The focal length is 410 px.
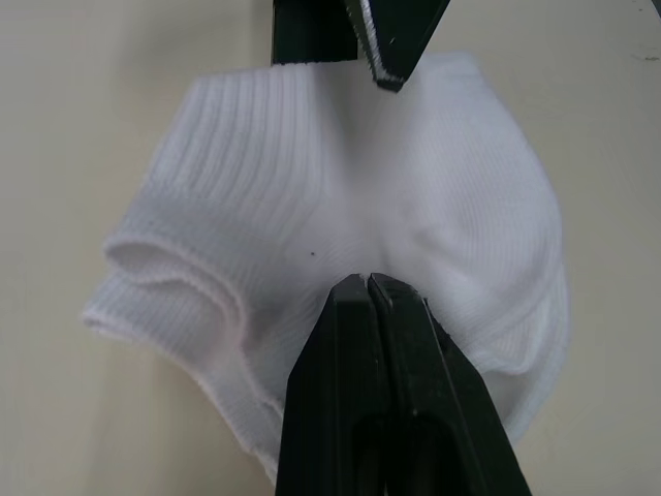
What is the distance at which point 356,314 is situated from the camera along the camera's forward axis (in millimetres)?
73

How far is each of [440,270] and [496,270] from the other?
12 mm

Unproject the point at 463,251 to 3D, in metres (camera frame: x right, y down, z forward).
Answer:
(0.031, 0.001, 0.093)

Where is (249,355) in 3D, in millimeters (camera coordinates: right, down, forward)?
(-16, 21, 80)

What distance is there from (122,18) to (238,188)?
14.8 centimetres

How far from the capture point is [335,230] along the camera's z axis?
3.99 inches

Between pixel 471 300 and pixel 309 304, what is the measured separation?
0.115ft

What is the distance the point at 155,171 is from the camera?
92 mm

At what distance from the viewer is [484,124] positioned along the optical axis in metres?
0.10

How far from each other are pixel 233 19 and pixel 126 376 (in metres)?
0.15

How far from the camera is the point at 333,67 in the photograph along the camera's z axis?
0.376 feet

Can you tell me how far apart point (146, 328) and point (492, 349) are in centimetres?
7.4

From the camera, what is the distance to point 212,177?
0.09 meters

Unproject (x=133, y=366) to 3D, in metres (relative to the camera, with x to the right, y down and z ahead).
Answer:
(-0.051, 0.031, 0.105)

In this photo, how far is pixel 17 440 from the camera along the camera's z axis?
0.339 ft

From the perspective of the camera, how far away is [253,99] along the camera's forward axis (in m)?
0.10

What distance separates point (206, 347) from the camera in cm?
8.3

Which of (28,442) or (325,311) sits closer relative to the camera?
(325,311)

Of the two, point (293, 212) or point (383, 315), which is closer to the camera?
point (383, 315)

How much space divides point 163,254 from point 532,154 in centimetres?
9.0

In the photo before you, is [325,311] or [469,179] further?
[469,179]
